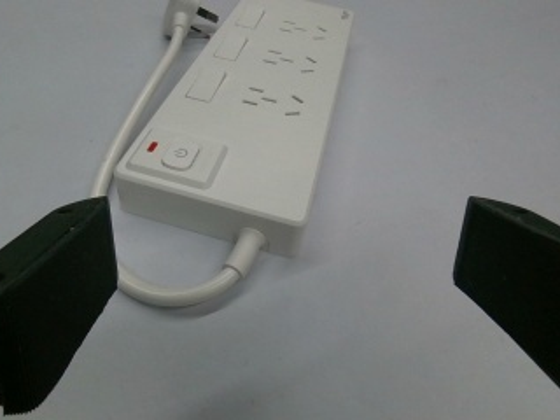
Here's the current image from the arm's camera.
Operator: Give the pixel coordinates of the strip. It may not be in the frame, in which case answer "null".
Robot: x=240, y=132
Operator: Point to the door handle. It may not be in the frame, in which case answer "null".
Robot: null
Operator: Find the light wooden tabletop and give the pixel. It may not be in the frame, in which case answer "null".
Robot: null
